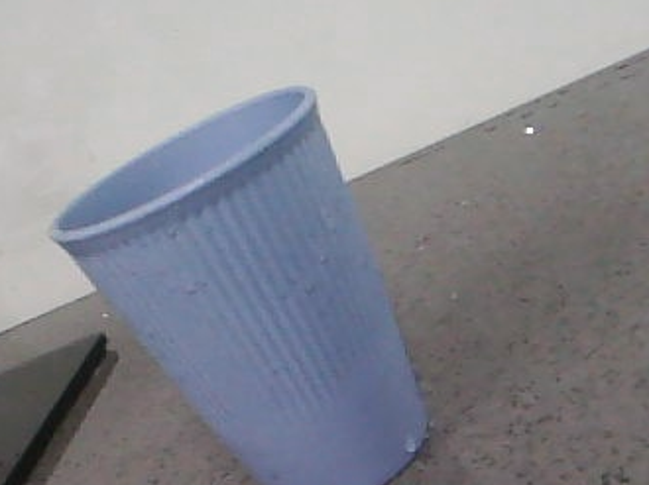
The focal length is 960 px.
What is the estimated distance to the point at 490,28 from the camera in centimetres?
53.4

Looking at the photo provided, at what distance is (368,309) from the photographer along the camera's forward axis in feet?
0.875

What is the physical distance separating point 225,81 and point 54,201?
0.445 feet

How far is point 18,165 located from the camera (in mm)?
597

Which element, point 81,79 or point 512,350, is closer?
point 512,350

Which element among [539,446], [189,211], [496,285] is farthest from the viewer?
[496,285]

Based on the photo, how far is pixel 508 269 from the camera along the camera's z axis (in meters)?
0.367

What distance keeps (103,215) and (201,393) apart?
0.213 feet

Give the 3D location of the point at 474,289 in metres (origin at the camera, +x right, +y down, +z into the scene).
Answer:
(0.057, 0.018, 0.365)

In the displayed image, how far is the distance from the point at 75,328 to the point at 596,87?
12.55 inches

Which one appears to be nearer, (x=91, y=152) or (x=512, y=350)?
(x=512, y=350)

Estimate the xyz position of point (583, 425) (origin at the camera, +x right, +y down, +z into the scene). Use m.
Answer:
(0.070, 0.049, 0.258)

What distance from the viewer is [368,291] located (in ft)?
0.877

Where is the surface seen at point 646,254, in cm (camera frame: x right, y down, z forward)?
(10.9, 0.4, 32.8)

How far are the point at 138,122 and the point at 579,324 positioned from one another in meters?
0.346

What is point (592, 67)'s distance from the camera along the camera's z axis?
534 millimetres

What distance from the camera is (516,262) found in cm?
37.2

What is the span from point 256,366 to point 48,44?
377mm

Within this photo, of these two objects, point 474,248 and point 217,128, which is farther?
point 474,248

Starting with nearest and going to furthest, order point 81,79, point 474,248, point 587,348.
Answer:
point 587,348 → point 474,248 → point 81,79

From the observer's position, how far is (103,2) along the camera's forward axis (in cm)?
55.7

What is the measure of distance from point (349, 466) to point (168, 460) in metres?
0.110

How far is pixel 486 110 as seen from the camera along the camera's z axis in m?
0.550
